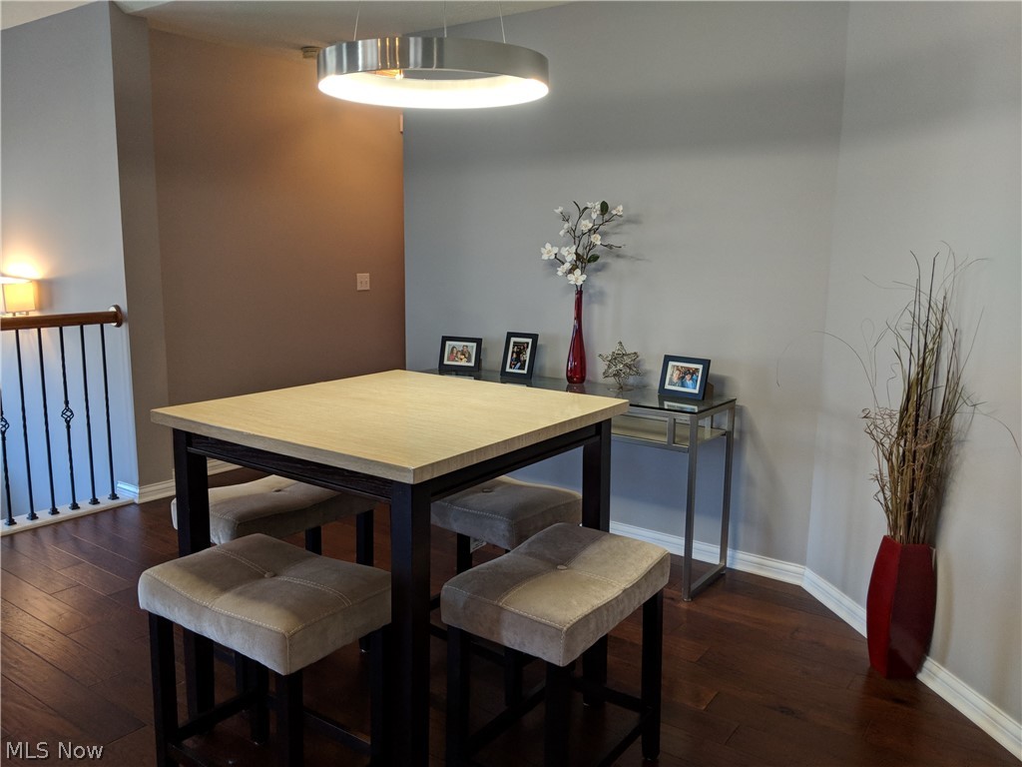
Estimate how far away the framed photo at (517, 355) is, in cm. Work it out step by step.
Opposite edges: (522, 332), (515, 377)
True span: about 21.6 cm
Span in the image = sqrt((522 - 515)^2 + (377 - 332)^2) = 46 px
Focal length: about 800 px
Distance from the camera = focal length * true span / span in the image = 800 * 21.6 / 46 = 375.7 cm
